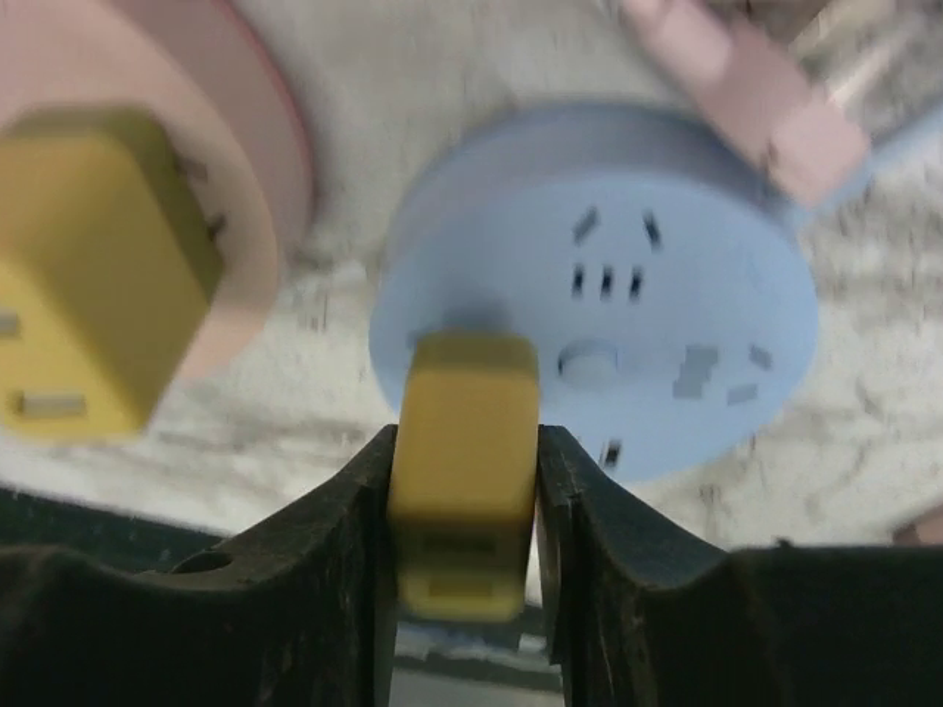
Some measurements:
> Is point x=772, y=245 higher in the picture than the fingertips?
yes
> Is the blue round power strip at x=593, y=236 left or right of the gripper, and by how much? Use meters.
right: 0.025 m
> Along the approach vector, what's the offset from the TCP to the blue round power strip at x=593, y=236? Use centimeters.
2.0 cm
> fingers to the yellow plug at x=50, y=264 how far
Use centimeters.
8.9 cm
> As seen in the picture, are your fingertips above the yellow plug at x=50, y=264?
no
